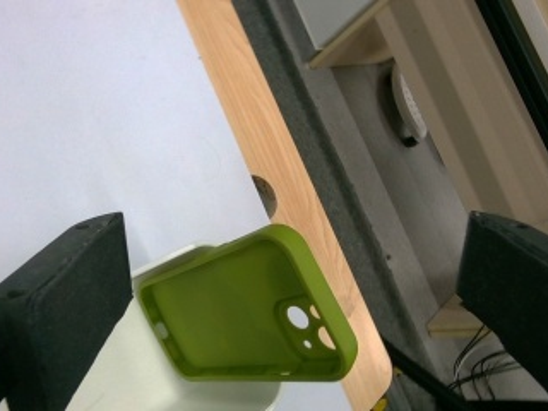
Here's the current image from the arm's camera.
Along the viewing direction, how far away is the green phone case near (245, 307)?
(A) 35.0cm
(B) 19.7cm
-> (B)
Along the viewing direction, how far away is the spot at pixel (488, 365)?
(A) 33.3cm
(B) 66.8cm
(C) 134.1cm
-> (C)
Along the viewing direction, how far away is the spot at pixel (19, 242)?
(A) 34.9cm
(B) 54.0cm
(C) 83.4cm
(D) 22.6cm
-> (D)
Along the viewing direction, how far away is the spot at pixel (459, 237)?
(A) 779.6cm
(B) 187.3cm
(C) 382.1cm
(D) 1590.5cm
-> (B)
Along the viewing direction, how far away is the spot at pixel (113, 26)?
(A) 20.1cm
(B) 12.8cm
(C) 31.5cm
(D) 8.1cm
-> (C)
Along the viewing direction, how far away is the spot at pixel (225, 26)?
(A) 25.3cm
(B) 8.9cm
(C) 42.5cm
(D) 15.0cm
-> (C)
